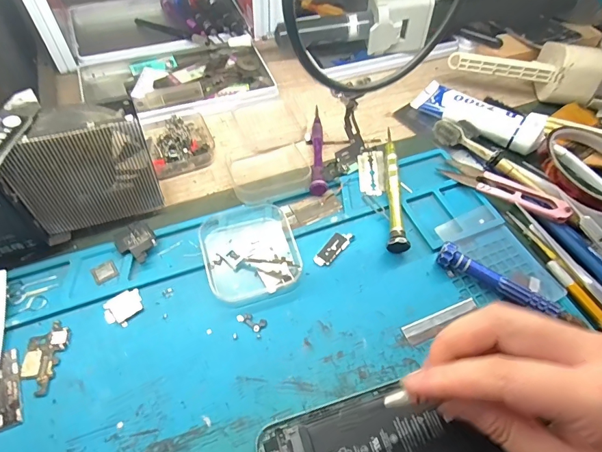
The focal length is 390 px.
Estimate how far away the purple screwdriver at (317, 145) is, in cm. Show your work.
Opposite edges: (317, 106), (316, 196)
Real span across the line of sight ≈ 7.8 cm
Span in pixels = √((317 − 316)² + (196 − 106)²) = 90 px
Distance from the camera = focal length × real span / span in pixels = 390 × 7.8 / 90 = 33.8 cm
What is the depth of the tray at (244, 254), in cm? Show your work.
Opposite edges: (204, 266), (295, 239)
Real span across the line of sight ≈ 6.7 cm
Span in pixels = √((295 − 204)² + (266 − 239)²) = 95 px
Distance from the camera = focal length × real span / span in pixels = 390 × 6.7 / 95 = 27.5 cm
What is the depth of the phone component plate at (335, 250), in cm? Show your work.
Opposite edges: (349, 233), (319, 266)
Real span across the line of sight ≈ 3.3 cm
Span in pixels = √((349 − 319)² + (266 − 233)²) = 45 px
Distance from the camera = focal length × real span / span in pixels = 390 × 3.3 / 45 = 28.6 cm
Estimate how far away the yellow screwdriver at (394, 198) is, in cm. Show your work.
Opposite edges: (389, 128), (393, 253)
Real span across the line of sight ≈ 10.0 cm
Span in pixels = √((393 − 389)² + (253 − 128)²) = 125 px
Distance from the camera = focal length × real span / span in pixels = 390 × 10.0 / 125 = 31.2 cm
